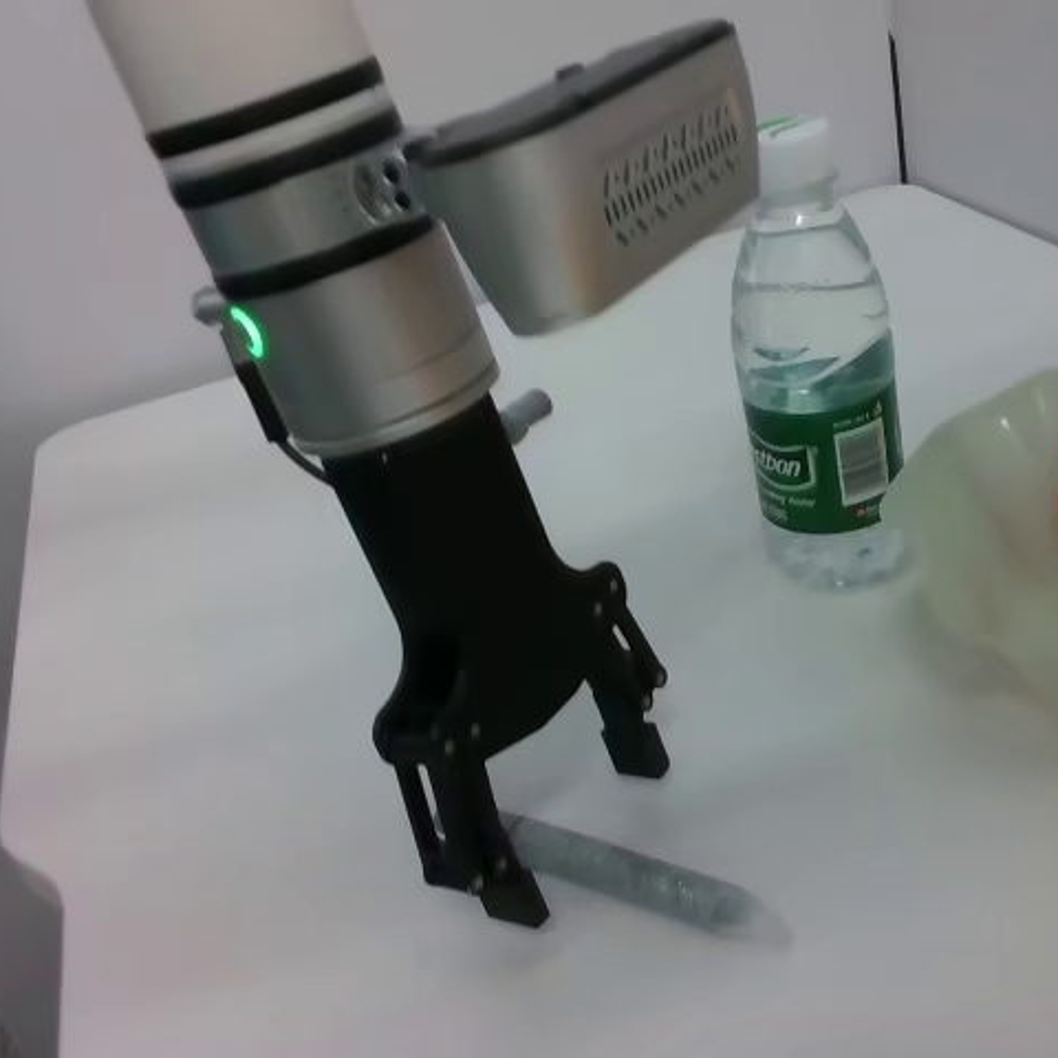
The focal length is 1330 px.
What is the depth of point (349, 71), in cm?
30.4
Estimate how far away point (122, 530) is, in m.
0.684
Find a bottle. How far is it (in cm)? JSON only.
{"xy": [812, 336], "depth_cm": 48.3}
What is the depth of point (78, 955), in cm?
43.2
